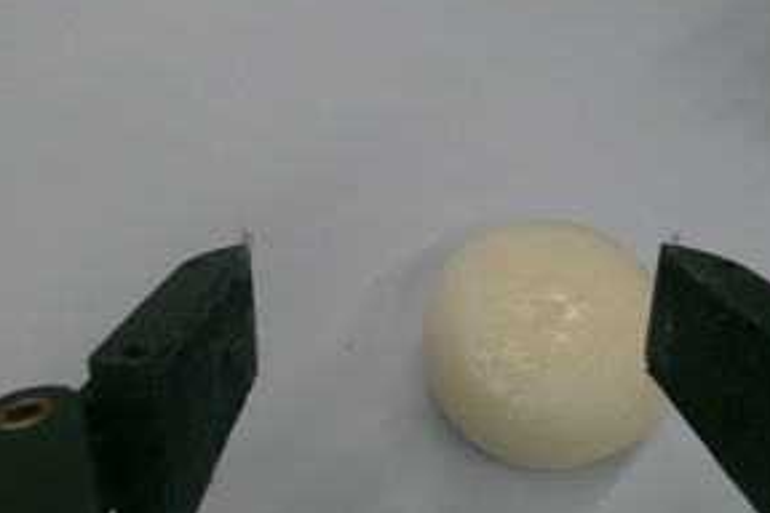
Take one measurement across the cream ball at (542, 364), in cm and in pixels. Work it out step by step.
Physical span: about 6.4 cm
Endpoints: (529, 224), (552, 466)
Span in the image = sqrt((552 - 529)^2 + (466 - 224)^2) = 243 px
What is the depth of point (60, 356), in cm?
17.4
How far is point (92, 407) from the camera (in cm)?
6.8
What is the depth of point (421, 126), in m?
0.237
